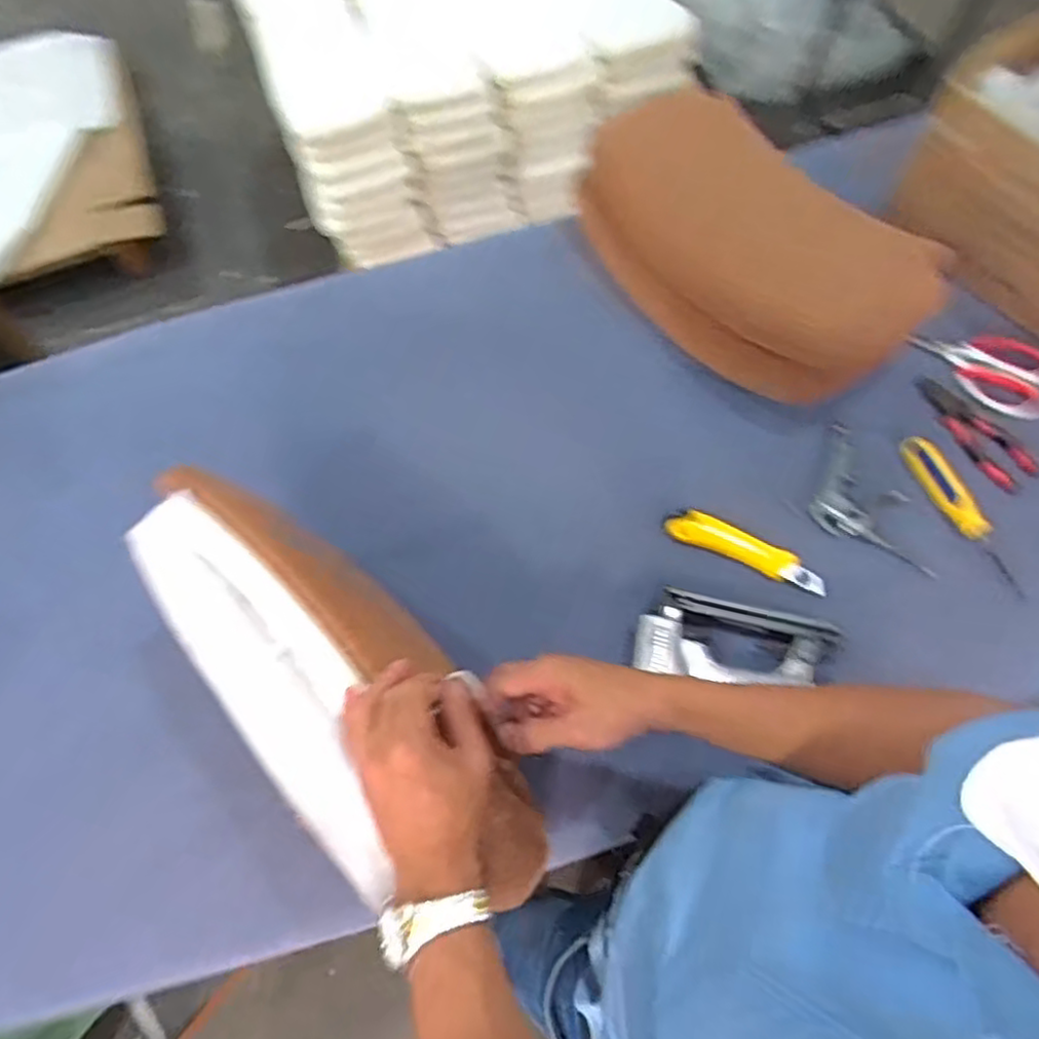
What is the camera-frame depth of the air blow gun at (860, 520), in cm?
74.5
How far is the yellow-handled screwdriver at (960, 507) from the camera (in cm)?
72.7
